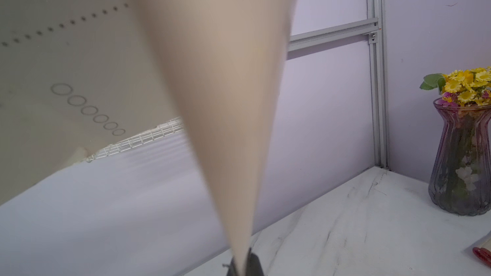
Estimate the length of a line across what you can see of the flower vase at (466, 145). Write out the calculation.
True span ≈ 21.0 cm
Edge pixels: (462, 215), (469, 106)
Span in pixels = √((469 − 462)² + (215 − 106)²) = 109 px
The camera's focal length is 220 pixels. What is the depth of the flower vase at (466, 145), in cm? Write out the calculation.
Distance from the camera = focal length × true span / span in pixels = 220 × 21.0 / 109 = 42.4 cm
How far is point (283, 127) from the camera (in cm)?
54.8
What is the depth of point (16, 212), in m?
0.360
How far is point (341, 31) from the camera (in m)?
0.554
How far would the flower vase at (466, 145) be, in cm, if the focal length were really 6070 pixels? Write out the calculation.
Distance from the camera = focal length × true span / span in pixels = 6070 × 21.0 / 109 = 1169.4 cm
